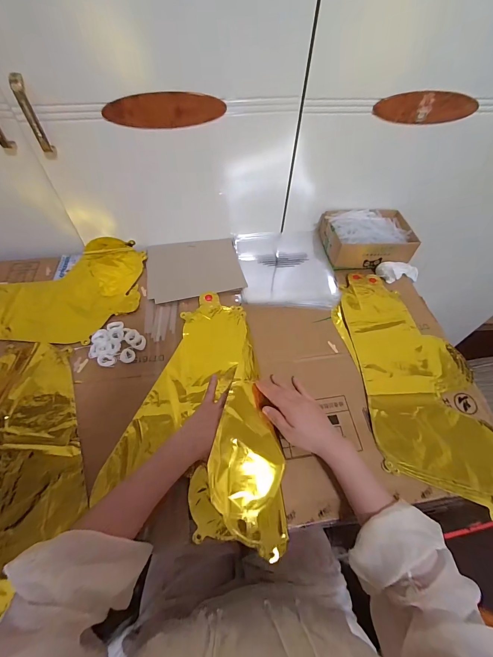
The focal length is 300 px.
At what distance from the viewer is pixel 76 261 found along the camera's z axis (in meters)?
0.682

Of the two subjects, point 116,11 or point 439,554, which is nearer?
point 439,554

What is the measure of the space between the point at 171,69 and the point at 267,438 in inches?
26.96

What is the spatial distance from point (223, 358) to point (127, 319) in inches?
8.12

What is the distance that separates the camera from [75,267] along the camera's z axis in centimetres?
67.3

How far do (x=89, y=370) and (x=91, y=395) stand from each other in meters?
0.048

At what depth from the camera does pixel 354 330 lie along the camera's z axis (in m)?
0.588

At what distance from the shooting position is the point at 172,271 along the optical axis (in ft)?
2.186

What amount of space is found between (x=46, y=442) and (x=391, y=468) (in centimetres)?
52.7

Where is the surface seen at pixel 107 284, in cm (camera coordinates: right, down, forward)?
(-30.0, -9.5, 64.5)

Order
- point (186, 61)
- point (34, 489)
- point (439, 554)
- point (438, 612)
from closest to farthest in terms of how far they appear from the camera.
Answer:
point (438, 612)
point (439, 554)
point (34, 489)
point (186, 61)

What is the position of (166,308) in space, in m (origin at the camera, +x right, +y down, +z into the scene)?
(-0.162, -0.039, 0.599)

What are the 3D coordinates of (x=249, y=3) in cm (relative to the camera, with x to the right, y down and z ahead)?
(0.6, -59.6, 54.5)

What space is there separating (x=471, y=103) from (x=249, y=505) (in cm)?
77.8

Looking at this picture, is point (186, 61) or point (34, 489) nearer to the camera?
point (34, 489)

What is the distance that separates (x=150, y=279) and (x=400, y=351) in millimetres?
530

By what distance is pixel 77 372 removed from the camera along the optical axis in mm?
520

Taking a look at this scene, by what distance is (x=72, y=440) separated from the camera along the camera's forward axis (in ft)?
1.499

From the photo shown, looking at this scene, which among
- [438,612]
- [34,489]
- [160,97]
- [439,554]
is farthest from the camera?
[160,97]

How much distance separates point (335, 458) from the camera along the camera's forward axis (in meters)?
0.414

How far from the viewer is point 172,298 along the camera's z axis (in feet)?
2.063

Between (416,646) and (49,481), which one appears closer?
(416,646)

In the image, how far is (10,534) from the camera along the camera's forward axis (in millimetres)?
397
